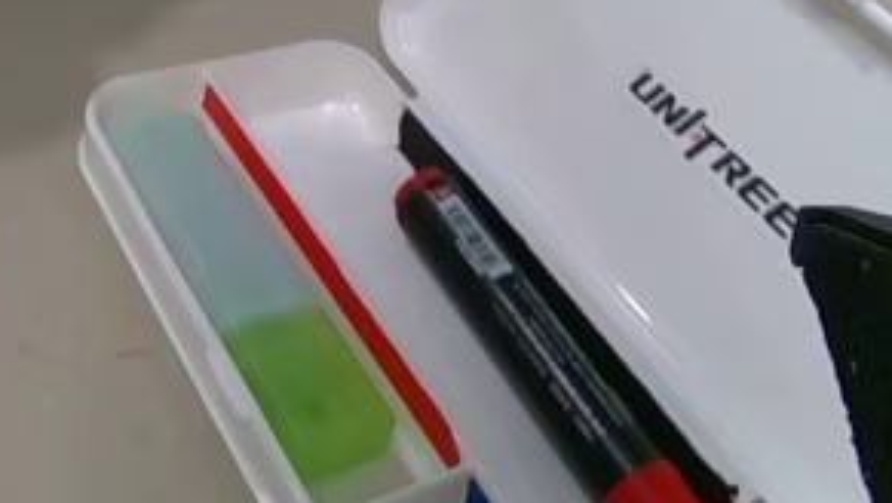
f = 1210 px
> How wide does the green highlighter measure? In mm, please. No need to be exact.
26 millimetres
